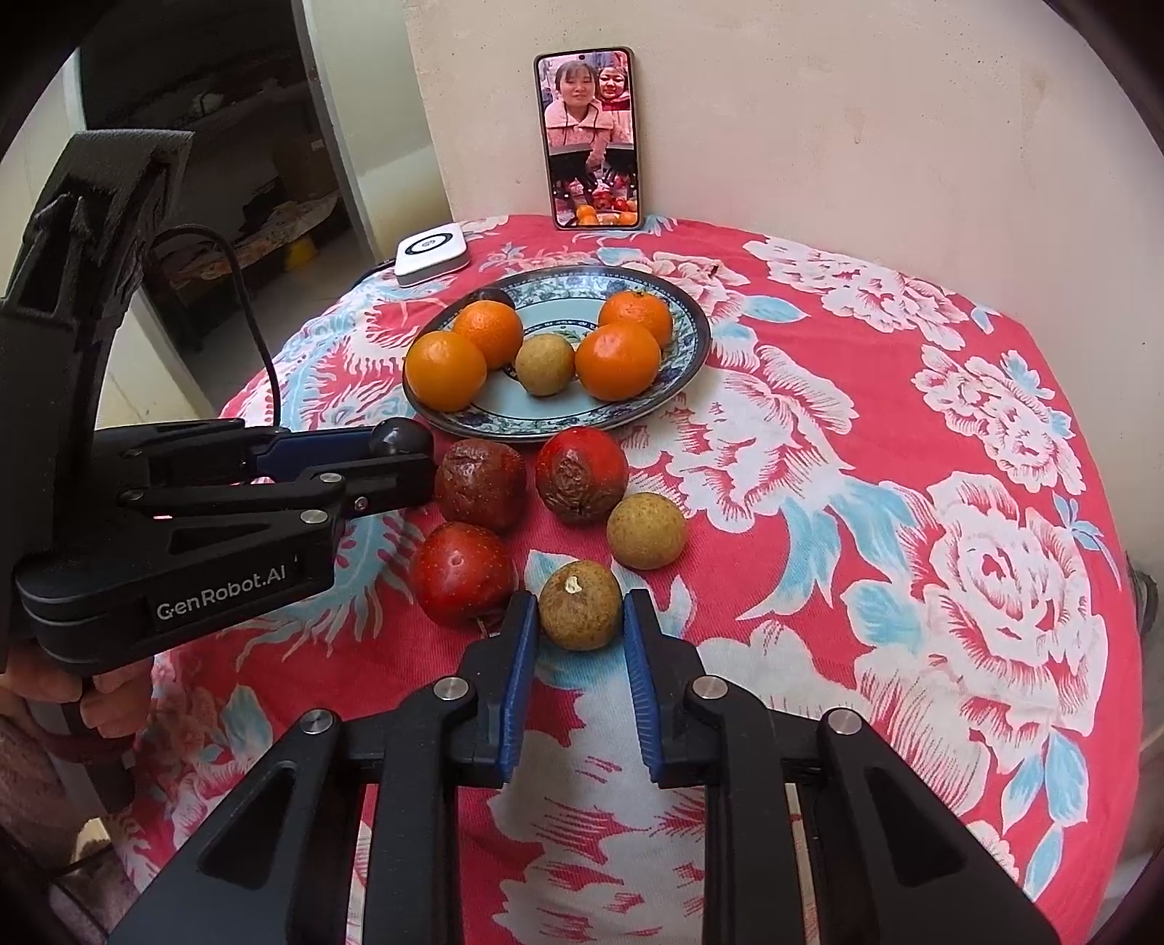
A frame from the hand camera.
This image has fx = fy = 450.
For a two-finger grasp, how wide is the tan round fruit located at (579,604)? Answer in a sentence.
The span of the tan round fruit located at (579,604) from edge to edge is 2 cm.
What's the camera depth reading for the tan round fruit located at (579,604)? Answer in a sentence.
Relative to the camera, the tan round fruit located at (579,604) sits at a depth of 11 cm.
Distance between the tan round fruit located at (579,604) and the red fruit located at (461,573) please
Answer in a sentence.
The distance of the tan round fruit located at (579,604) from the red fruit located at (461,573) is about 3 cm.
